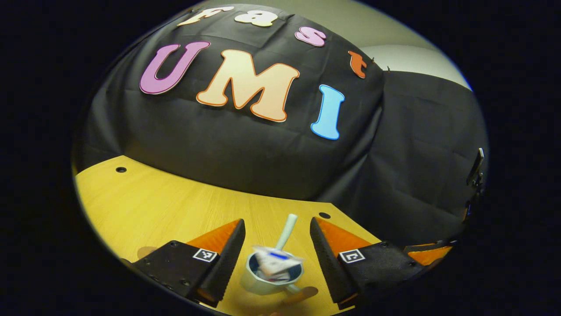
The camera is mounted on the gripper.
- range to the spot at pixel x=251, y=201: 0.481 m
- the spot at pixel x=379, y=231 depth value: 0.506 m
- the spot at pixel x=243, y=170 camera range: 0.529 m
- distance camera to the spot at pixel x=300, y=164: 0.593 m
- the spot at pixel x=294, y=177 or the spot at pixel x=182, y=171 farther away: the spot at pixel x=294, y=177
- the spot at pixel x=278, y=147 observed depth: 0.547 m
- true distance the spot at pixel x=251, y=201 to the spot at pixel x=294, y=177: 0.223 m
